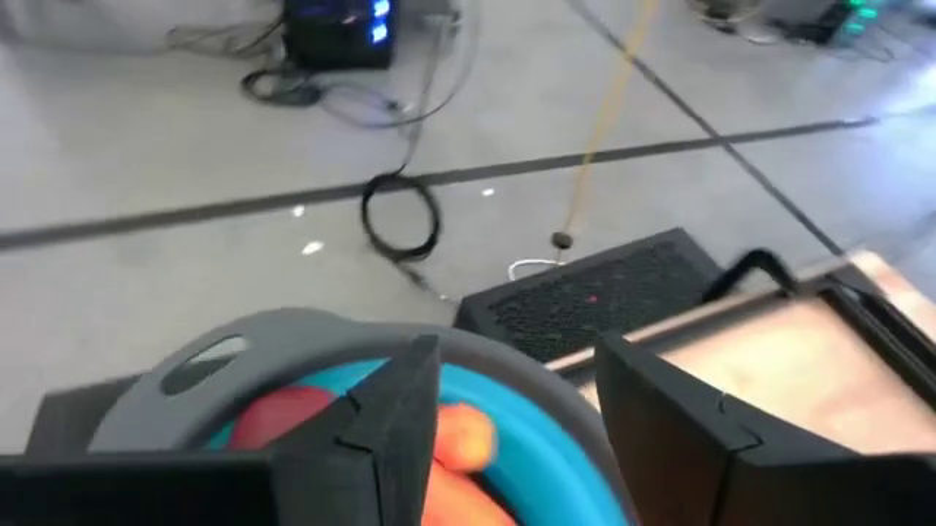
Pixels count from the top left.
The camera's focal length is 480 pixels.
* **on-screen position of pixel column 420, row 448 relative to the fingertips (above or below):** below
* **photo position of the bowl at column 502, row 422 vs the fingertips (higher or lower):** lower
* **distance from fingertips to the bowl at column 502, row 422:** 12.3 centimeters
